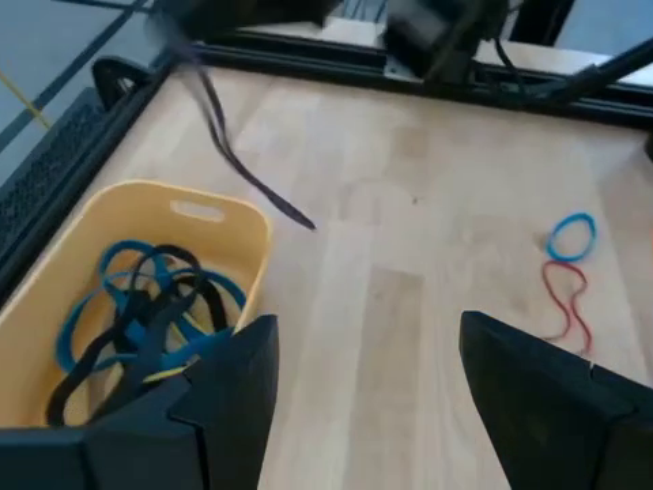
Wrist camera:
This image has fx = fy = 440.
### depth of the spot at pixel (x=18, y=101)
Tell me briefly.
73.3 in from the camera.

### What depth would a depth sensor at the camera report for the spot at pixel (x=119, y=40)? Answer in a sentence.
I'd estimate 85.9 in.

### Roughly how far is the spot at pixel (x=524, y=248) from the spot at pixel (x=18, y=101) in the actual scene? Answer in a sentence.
I'd say 85.3 in.

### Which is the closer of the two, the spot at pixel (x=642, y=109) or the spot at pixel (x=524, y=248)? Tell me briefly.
The spot at pixel (x=524, y=248), I think.

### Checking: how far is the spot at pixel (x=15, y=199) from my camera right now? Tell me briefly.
Approximately 31.4 in.

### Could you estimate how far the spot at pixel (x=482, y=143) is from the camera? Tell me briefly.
Somewhere near 20.4 in.

